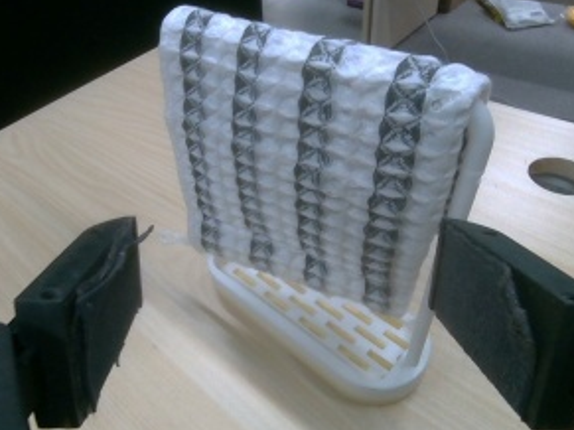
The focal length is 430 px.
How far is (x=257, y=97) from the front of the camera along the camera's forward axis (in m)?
0.176

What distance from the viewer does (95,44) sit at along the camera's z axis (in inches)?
46.65

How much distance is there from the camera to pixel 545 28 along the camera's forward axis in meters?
1.878

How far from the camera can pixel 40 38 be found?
1.052m

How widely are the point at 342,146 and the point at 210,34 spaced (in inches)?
2.99

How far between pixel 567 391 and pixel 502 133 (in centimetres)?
40.9

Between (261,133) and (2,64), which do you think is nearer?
(261,133)

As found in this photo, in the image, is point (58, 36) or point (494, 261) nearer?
point (494, 261)

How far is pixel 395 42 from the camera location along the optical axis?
1.853 meters

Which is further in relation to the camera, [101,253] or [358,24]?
[358,24]

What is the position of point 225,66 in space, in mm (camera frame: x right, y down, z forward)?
(-26, -63, 180)

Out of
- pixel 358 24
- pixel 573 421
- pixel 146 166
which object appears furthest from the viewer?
pixel 358 24

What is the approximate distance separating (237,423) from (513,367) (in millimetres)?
215

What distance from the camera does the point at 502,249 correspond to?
0.278ft

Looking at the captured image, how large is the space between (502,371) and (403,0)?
1.926 meters

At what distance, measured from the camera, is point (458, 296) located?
94mm

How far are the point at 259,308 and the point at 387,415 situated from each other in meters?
0.098

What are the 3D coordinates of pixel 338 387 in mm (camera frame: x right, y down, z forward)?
(30, 102, 258)

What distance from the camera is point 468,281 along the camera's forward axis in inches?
3.54

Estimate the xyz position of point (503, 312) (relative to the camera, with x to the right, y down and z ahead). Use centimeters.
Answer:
(3.8, 1.7, 7.9)

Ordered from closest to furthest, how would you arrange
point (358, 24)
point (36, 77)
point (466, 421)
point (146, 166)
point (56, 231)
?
point (466, 421) < point (56, 231) < point (146, 166) < point (36, 77) < point (358, 24)

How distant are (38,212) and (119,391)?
217mm

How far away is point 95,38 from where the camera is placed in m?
1.177
